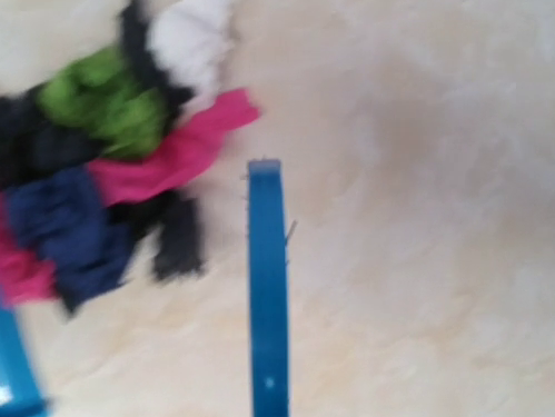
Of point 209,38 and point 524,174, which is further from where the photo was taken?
point 524,174

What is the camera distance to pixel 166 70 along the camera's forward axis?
10.00 inches

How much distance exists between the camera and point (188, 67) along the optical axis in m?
0.26

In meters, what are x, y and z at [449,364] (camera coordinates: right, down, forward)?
(0.094, 0.085, 0.298)

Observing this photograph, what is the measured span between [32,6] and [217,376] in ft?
0.64

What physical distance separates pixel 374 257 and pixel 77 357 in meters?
0.15

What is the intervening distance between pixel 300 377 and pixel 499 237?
0.443 ft

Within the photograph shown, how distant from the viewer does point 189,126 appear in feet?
0.83

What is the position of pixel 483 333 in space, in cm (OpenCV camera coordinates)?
(11.5, 7.0, 30.4)

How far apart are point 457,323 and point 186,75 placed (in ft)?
0.63

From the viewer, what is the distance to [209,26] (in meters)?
0.26

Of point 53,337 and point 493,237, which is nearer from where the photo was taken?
point 53,337

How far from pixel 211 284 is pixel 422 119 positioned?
13.8 cm

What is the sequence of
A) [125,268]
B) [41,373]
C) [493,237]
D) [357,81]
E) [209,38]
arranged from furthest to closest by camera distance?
1. [493,237]
2. [357,81]
3. [209,38]
4. [41,373]
5. [125,268]

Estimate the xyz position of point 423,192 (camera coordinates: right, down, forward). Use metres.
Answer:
(0.077, -0.008, 0.293)

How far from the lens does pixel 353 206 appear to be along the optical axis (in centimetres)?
28.3

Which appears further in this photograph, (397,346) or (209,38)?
(397,346)

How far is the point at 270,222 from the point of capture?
140mm

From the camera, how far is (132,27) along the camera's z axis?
0.25m

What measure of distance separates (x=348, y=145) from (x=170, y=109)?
0.09 meters

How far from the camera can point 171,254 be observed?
24.1 cm

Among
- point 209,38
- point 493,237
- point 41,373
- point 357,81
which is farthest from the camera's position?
point 493,237

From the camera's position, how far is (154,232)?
253mm
